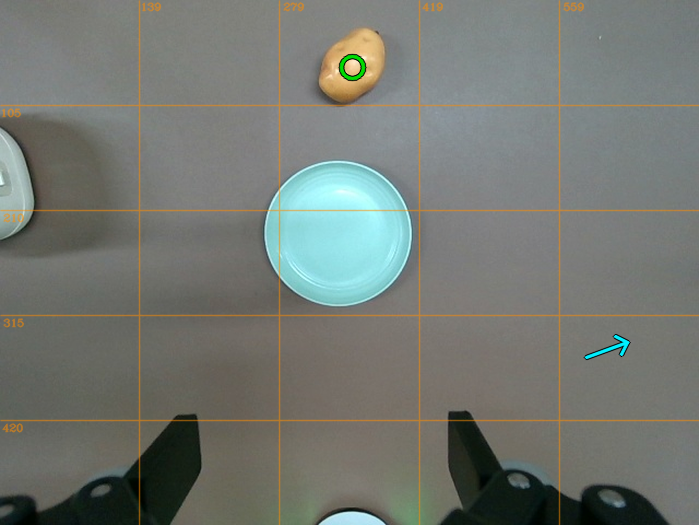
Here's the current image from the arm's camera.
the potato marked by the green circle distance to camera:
49.0 centimeters
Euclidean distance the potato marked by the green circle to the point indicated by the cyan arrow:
54.8 centimeters
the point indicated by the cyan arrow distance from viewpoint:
61.6 centimeters
